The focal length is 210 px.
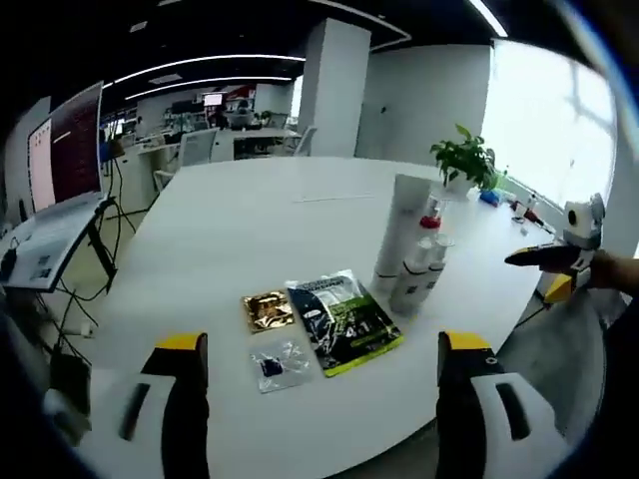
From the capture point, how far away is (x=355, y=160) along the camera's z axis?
1184 millimetres

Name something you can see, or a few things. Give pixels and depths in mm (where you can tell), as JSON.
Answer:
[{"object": "tall white tube", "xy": [404, 225], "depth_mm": 263}, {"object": "clear packet", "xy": [279, 363]}, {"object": "potted plant", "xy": [464, 160], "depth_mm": 780}, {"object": "green-black sachet", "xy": [345, 321], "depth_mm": 270}, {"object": "gold sachet", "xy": [267, 311], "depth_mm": 276}, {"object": "red collar", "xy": [430, 222], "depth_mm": 274}]

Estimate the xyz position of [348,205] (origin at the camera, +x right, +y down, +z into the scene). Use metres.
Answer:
(0.074, -0.099, 0.608)

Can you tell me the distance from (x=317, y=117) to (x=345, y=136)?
53.7cm

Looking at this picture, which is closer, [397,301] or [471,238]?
[397,301]

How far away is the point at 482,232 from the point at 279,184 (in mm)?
736

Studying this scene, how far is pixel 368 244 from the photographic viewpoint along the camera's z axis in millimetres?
441

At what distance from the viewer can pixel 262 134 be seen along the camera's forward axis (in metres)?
2.296

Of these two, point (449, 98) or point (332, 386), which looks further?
point (449, 98)

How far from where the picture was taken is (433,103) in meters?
2.129

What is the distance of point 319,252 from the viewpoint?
40.1 centimetres

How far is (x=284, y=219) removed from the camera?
0.499 metres

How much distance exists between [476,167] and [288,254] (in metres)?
0.954

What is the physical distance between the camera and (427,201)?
0.260 metres

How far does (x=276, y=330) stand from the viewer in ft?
0.829

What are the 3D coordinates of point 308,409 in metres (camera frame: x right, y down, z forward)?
(-0.016, 0.180, 0.169)

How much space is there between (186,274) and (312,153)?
2.854 meters
